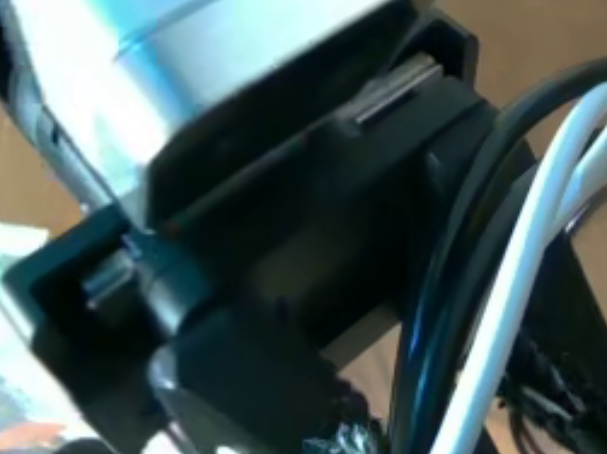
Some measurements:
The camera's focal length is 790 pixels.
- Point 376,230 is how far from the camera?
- 14.9 centimetres.
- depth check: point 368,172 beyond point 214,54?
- Yes.
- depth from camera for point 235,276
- 13.0 centimetres.
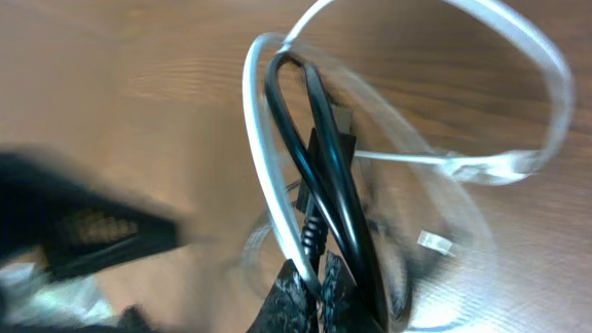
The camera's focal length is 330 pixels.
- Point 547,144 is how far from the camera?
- 21.2 centimetres.
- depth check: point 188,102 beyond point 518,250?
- Yes.
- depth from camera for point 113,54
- 83.9 centimetres.
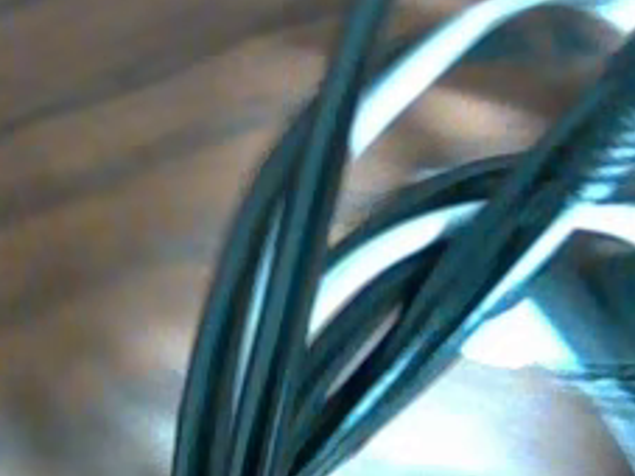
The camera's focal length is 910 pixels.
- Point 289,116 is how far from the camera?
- 13.6 centimetres.
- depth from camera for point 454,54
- 14.0 centimetres.
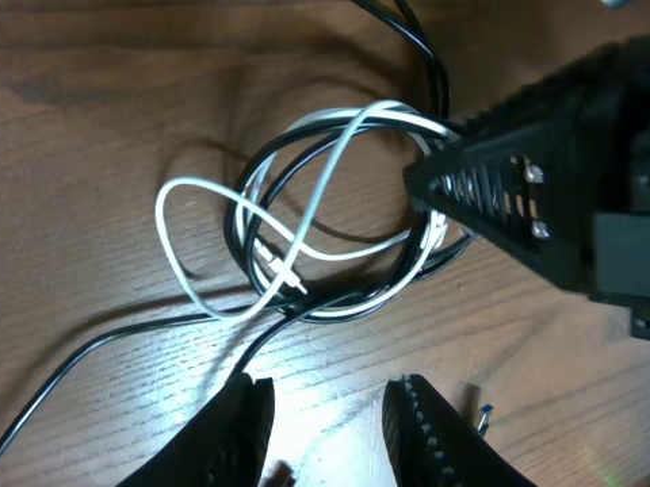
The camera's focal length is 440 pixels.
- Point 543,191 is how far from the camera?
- 13.2 centimetres.
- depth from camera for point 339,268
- 22.6 centimetres.
